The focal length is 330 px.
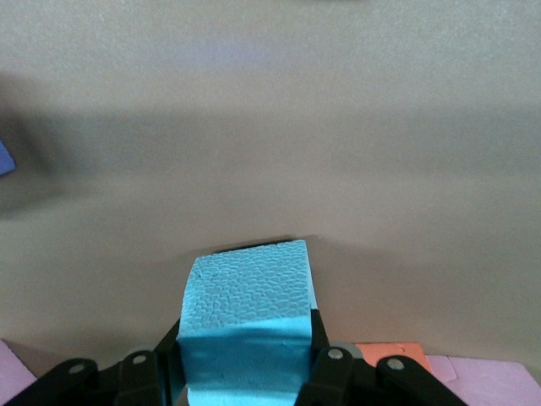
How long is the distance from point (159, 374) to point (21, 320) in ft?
0.57

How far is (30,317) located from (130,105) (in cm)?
16.2

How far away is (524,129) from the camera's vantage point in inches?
6.19

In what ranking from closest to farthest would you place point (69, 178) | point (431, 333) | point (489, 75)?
1. point (489, 75)
2. point (69, 178)
3. point (431, 333)

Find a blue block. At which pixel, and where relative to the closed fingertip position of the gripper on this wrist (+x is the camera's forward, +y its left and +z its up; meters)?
(245,326), offset (-0.041, -0.001, 0.014)

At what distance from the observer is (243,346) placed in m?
0.12

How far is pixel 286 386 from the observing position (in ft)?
0.43

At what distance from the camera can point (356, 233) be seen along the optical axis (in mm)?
182

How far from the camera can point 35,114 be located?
0.16 meters

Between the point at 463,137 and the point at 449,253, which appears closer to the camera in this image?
the point at 463,137

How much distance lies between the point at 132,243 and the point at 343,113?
13.7cm

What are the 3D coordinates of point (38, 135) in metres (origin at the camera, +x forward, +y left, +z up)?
(0.168, 0.121, 0.036)

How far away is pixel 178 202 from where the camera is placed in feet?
0.59

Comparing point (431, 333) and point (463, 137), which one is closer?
point (463, 137)

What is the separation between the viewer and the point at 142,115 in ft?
0.53

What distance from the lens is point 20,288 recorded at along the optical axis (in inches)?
8.07

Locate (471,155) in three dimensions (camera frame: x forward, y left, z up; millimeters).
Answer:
(163, -100, 25)

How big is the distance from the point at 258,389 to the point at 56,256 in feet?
0.48
